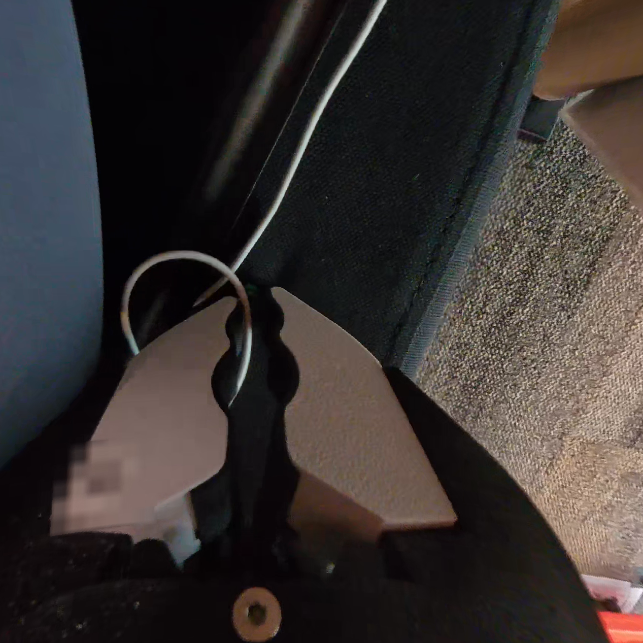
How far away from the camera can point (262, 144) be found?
0.365ft

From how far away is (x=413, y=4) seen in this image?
0.115 meters

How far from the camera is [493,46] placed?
0.123 meters

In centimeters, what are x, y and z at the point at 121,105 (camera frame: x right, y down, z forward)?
(-5.4, -5.7, 10.2)

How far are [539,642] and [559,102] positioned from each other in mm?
663

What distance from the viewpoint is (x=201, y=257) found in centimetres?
11.6

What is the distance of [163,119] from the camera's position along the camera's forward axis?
0.104 meters

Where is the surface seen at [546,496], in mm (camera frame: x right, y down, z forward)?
(395, 323, 820)

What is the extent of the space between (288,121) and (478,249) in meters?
0.589

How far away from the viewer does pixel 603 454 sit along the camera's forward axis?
815mm

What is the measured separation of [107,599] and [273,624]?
0.021 metres

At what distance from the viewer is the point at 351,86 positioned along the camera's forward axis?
116 millimetres

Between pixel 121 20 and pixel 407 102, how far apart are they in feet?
0.256

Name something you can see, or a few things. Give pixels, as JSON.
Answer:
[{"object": "white cord", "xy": [332, 87]}]

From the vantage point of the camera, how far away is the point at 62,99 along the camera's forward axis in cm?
6.3
